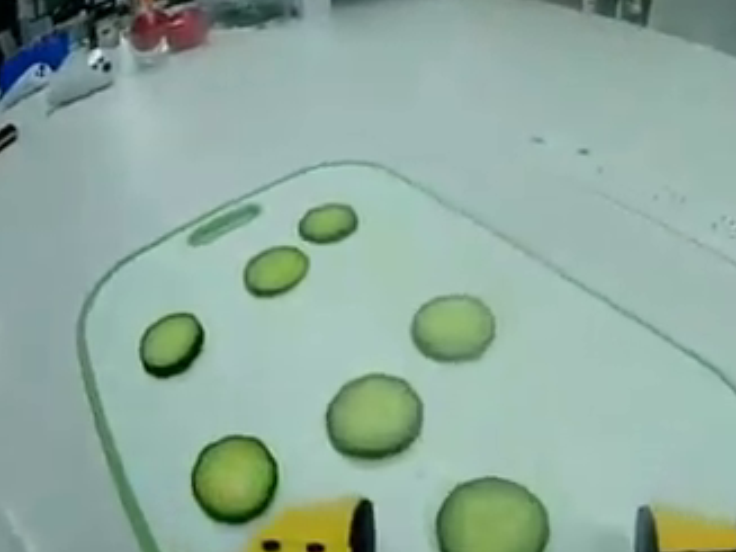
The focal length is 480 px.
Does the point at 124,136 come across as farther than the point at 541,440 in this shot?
Yes

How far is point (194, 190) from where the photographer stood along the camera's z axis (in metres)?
0.307

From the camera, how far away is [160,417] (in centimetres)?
16.9

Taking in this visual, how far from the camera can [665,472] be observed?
12.3 cm

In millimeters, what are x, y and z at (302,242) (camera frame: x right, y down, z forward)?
(-33, -17, 239)

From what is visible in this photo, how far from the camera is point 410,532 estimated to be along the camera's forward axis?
0.126 meters

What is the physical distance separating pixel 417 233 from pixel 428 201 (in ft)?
0.095

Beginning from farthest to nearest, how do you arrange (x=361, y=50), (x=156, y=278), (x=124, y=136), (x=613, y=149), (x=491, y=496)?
(x=361, y=50), (x=124, y=136), (x=613, y=149), (x=156, y=278), (x=491, y=496)

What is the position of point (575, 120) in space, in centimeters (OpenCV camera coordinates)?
(15.9, -12.6, 33.7)

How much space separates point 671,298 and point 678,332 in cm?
2.2

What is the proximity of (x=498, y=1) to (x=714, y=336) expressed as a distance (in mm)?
893

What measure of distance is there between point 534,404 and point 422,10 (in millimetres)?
773

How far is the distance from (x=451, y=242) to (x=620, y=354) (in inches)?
3.80

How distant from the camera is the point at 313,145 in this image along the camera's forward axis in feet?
1.100

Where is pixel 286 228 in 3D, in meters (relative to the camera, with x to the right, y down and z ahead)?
(-0.044, -0.025, 0.251)

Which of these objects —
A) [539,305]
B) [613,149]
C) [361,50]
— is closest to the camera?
[539,305]

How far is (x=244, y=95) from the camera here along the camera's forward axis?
446mm

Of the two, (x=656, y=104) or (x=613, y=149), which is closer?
(x=613, y=149)

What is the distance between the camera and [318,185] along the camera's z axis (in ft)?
0.921

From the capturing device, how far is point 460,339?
17.4 centimetres

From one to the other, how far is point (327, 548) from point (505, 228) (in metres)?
0.186

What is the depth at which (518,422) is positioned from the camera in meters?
0.148

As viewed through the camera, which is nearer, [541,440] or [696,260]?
[541,440]
